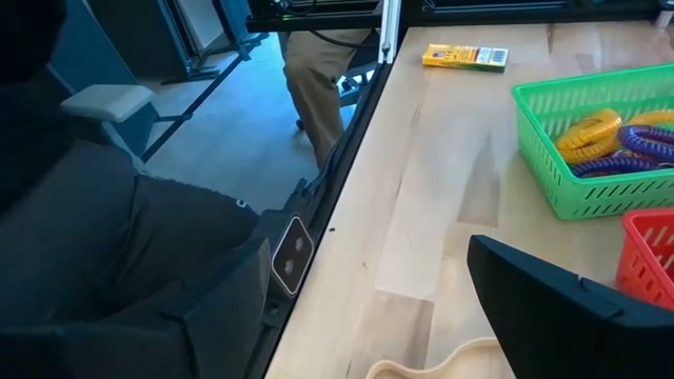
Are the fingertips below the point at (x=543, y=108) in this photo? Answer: yes
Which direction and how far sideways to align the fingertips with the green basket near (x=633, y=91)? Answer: right by 227 mm
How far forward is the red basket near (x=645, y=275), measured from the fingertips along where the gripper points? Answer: about 55 mm
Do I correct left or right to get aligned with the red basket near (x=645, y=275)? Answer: right
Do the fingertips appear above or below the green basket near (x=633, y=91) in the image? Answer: below
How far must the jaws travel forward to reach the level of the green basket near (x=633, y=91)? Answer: about 193 mm
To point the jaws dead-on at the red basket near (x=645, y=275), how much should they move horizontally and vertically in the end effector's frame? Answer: right by 147 mm, then down by 49 mm
